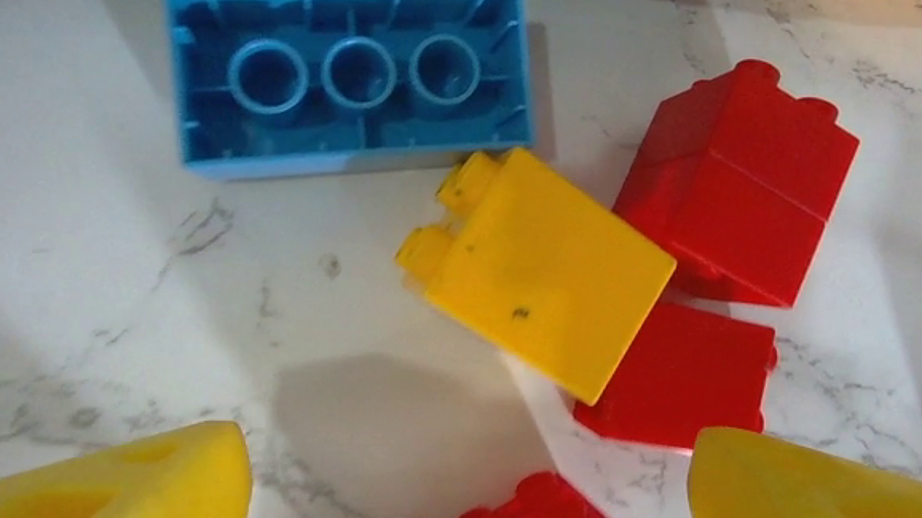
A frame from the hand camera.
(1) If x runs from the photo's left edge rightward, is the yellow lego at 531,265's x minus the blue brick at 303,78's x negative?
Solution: no
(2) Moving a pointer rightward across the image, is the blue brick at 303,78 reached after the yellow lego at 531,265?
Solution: no
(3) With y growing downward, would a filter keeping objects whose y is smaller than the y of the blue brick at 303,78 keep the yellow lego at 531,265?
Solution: no
